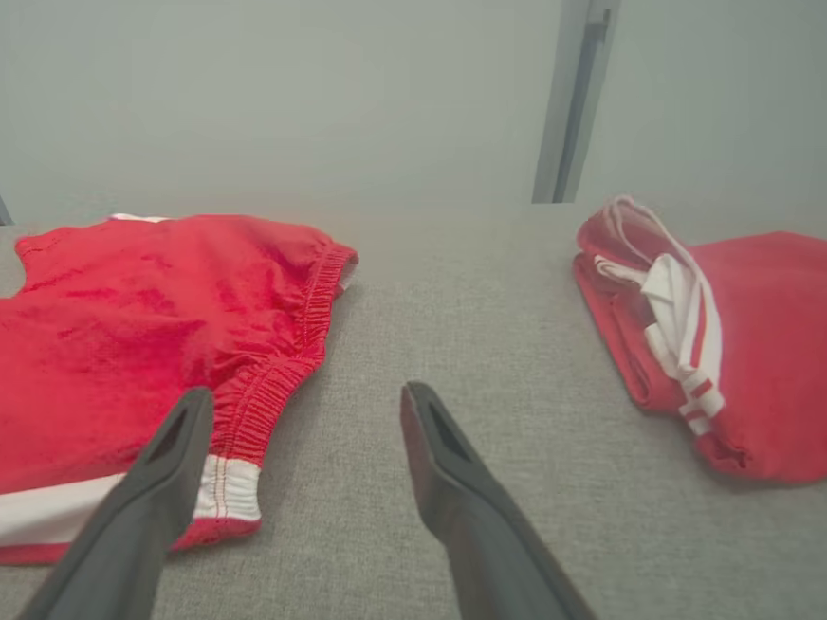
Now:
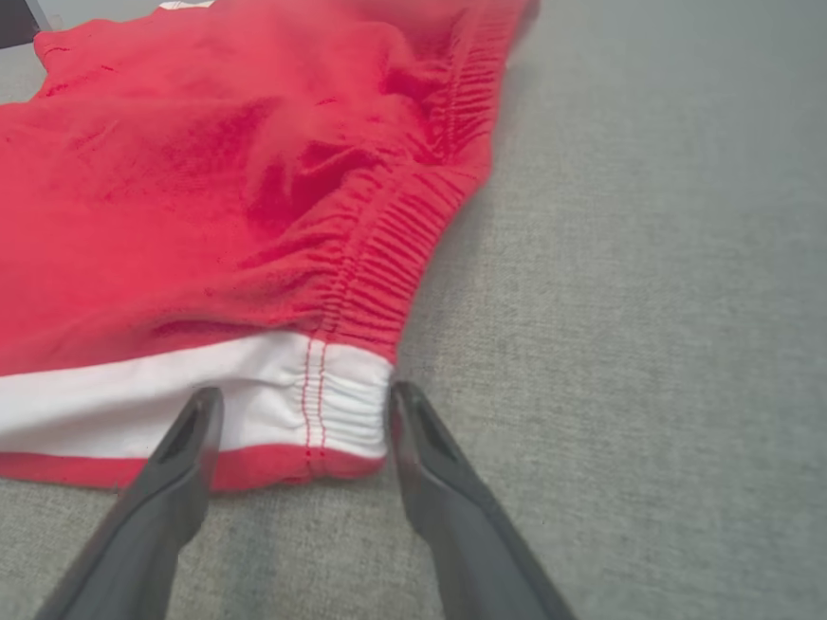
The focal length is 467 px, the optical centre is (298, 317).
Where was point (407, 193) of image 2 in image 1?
[270, 379]
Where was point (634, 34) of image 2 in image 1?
[423, 264]
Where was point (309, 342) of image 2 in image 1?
[217, 458]
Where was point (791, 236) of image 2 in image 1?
[483, 391]
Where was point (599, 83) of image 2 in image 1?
[399, 298]
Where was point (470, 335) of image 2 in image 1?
[314, 453]
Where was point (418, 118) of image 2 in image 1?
[288, 324]
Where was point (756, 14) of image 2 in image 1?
[494, 252]
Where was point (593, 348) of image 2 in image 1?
[378, 457]
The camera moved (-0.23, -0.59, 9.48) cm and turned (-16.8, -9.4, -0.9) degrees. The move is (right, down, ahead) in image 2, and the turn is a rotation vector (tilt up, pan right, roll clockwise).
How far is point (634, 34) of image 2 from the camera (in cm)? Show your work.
Match in image 1: (423, 264)
Lens distortion: too large to triangulate
Estimated depth ≈ 19.6 cm
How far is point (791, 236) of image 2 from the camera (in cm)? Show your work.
Match in image 1: (483, 391)
Lens distortion: too large to triangulate
Estimated depth ≈ 11.7 cm
